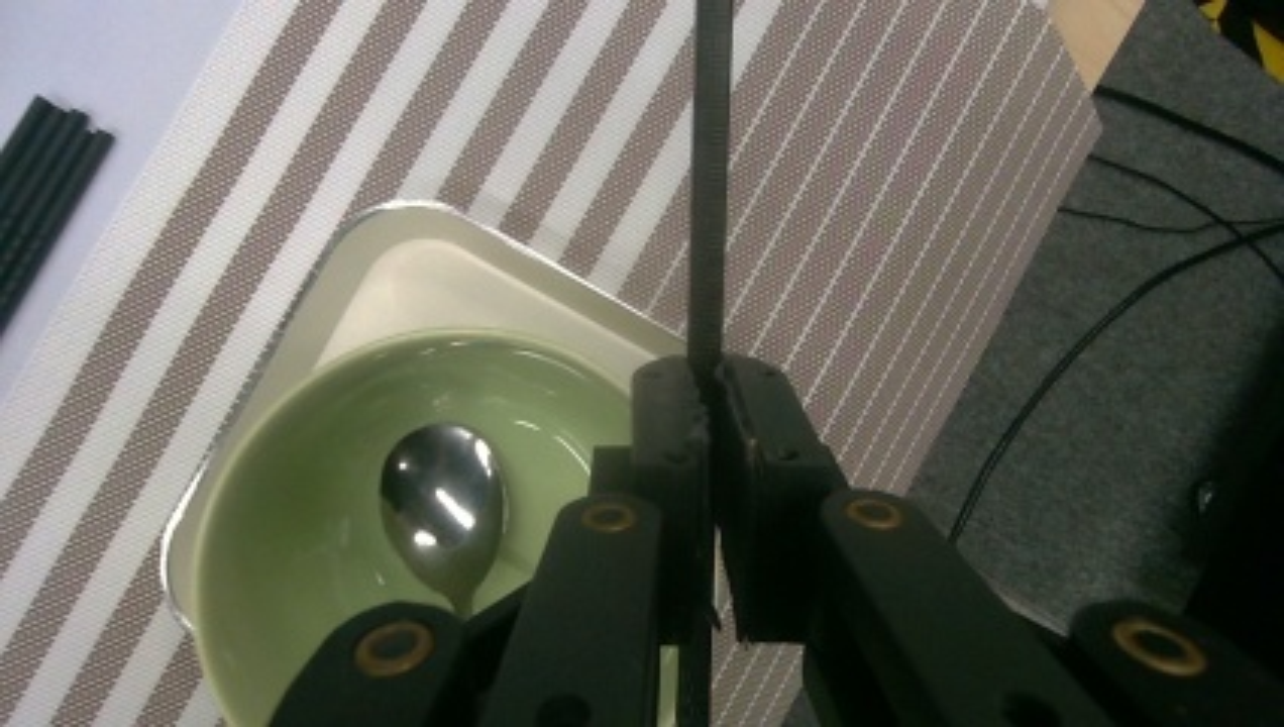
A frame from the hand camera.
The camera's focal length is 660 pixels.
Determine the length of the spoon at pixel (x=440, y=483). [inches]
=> 1.9 inches
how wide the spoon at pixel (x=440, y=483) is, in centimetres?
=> 3.4 centimetres
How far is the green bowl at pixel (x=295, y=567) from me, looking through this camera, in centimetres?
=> 17.5 centimetres
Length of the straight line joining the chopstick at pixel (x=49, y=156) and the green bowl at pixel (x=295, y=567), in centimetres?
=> 15.1 centimetres
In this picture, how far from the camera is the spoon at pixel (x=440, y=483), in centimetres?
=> 19.4 centimetres
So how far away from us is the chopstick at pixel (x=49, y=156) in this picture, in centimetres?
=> 20.2 centimetres
